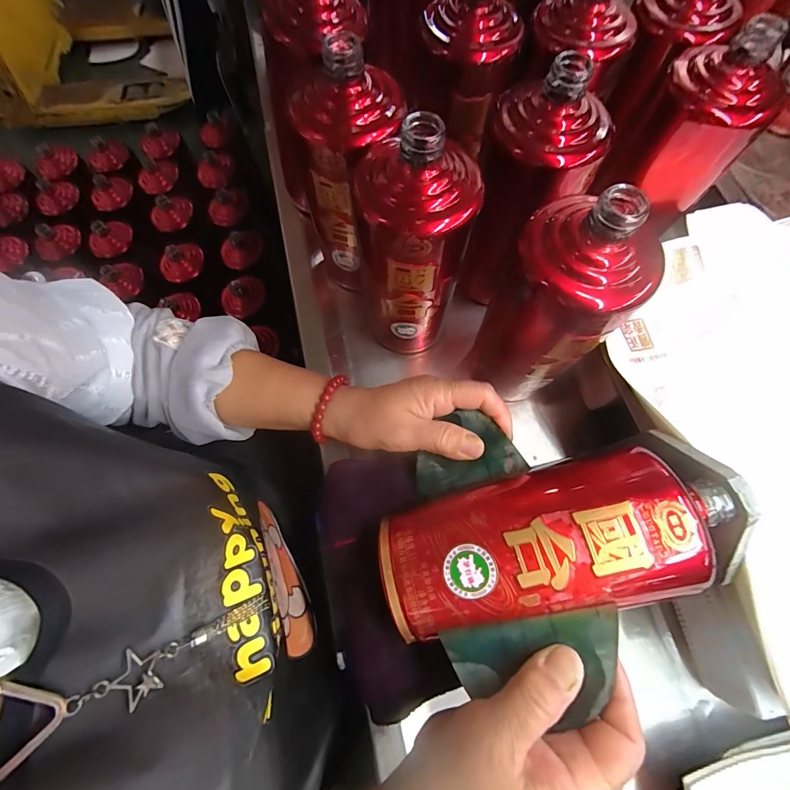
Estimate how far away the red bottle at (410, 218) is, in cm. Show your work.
Edge pixels: (441, 119), (370, 329)
True size ≈ 17.1 cm
Size in the image = √((441 - 370)² + (329 - 119)²) = 222 px
Focal length ≈ 370 px
Depth = focal length × true size / size in the image = 370 × 17.1 / 222 = 28.5 cm
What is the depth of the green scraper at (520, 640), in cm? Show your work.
Edge pixels: (444, 649), (619, 622)
True size ≈ 9.2 cm
Size in the image = √((619 - 444)² + (649 - 622)²) = 177 px
Depth = focal length × true size / size in the image = 370 × 9.2 / 177 = 19.2 cm
